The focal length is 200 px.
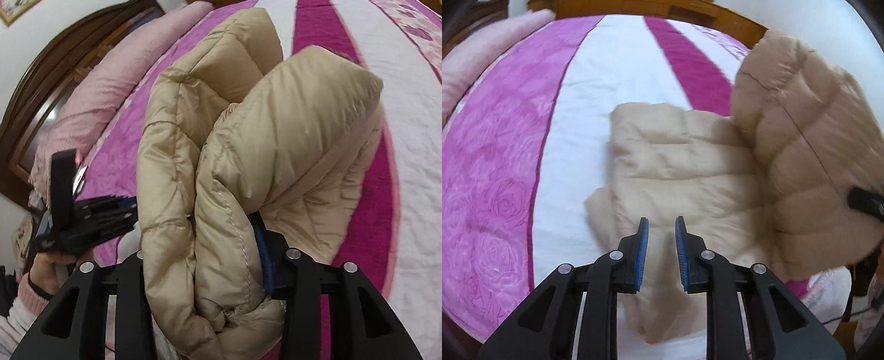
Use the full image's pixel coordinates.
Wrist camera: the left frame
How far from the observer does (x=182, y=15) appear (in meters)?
0.969

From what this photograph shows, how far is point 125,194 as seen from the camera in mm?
453

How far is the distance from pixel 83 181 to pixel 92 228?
59.1 centimetres

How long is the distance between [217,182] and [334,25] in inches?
26.71

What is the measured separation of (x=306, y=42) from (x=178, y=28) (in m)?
0.914

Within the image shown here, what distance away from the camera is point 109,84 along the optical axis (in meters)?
0.715

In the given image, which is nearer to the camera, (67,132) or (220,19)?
(67,132)

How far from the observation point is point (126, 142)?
59.2cm

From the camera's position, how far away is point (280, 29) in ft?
1.693

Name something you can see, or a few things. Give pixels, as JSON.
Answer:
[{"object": "beige puffer jacket", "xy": [219, 163]}, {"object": "bed", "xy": [430, 163]}]

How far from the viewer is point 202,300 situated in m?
0.080

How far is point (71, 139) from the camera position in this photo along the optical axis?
2.038 feet

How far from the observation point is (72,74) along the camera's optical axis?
871 millimetres

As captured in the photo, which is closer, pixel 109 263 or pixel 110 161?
pixel 109 263

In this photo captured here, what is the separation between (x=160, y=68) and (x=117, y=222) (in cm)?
86.4

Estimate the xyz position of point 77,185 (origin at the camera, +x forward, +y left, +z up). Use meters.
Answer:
(0.611, 0.547, -0.028)

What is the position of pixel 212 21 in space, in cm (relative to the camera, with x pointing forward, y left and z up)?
(95.6, 4.9, 100.5)

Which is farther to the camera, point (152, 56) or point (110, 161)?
point (152, 56)
